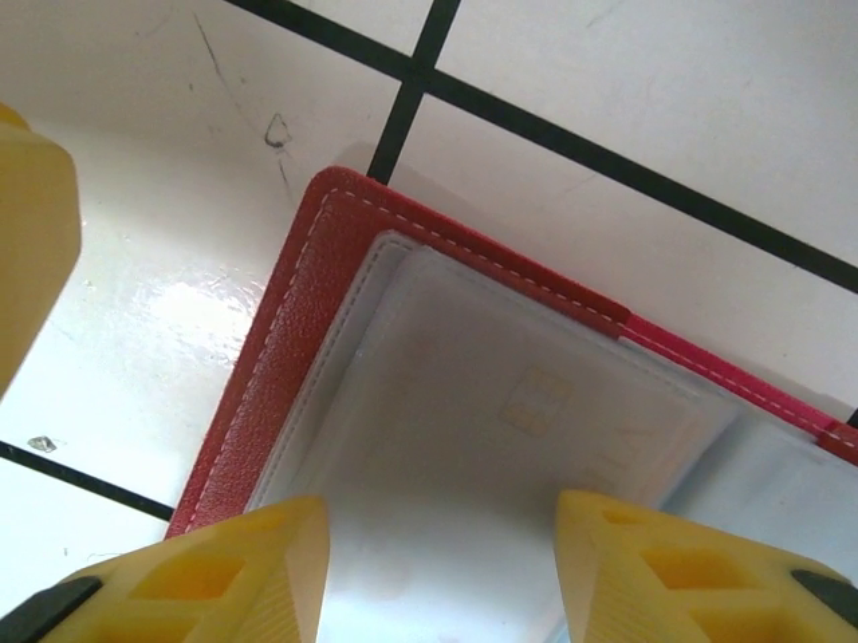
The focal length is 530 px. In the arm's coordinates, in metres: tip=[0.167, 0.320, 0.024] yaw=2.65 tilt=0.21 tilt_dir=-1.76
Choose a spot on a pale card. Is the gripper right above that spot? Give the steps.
Pale card: at (536, 402)
Where the gripper would land: (441, 507)
Gap right in the picture ≈ 0.016 m
Gap up in the picture ≈ 0.021 m
Picture right, in the arm's axes = (cos(yaw), sin(yaw)) = (cos(2.65), sin(2.65)) = (-0.882, 0.472)
Picture up, in the arm's axes = (-sin(yaw), cos(yaw)) = (-0.472, -0.882)
Move = gap right × picture right + gap up × picture up = 0.016 × (-0.882, 0.472) + 0.021 × (-0.472, -0.882) = (-0.024, -0.011) m
New position = tip + move = (0.167, 0.320) + (-0.024, -0.011) = (0.143, 0.309) m
Distance to move = √((-0.024)² + (-0.011)²) = 0.026 m
Lined up (within 0.02 m)? 0.026 ≥ 0.02, so no
